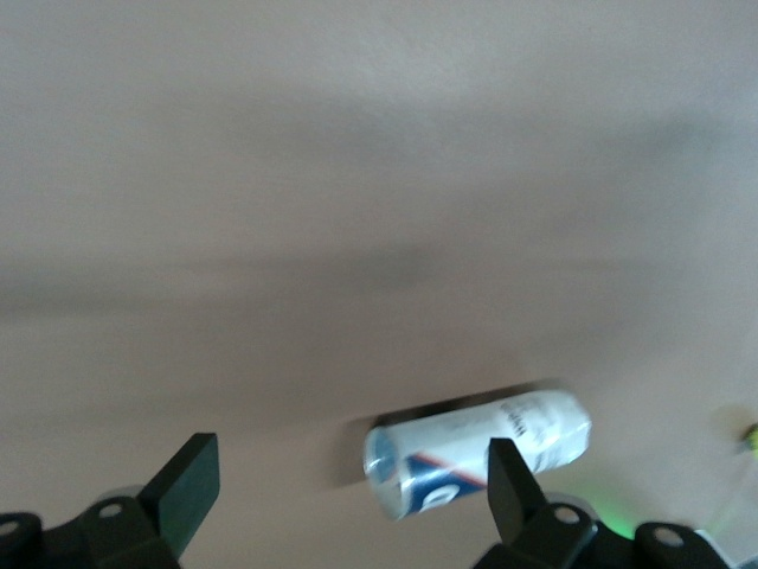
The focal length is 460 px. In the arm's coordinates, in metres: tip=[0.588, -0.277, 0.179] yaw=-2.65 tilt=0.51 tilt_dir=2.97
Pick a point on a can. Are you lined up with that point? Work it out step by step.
Can: at (474, 451)
Going straight down, the gripper lands at: (260, 289)
Error right in the picture: about 0.148 m
Error up in the picture: about -0.153 m
Picture right, in the arm's axes = (cos(yaw), sin(yaw)) = (cos(-2.65), sin(-2.65)) = (-0.882, -0.472)
Picture up, in the arm's axes = (-sin(yaw), cos(yaw)) = (0.472, -0.882)
Move = error right * picture right + error up * picture up = 0.148 * (-0.882, -0.472) + (-0.153) * (0.472, -0.882) = (-0.203, 0.065) m
New position = tip + move = (0.588, -0.277) + (-0.203, 0.065) = (0.385, -0.212) m
Distance to move = sqrt((-0.203)^2 + 0.065^2) = 0.213 m
Lined up (within 0.02 m)? 0.213 >= 0.02, so no
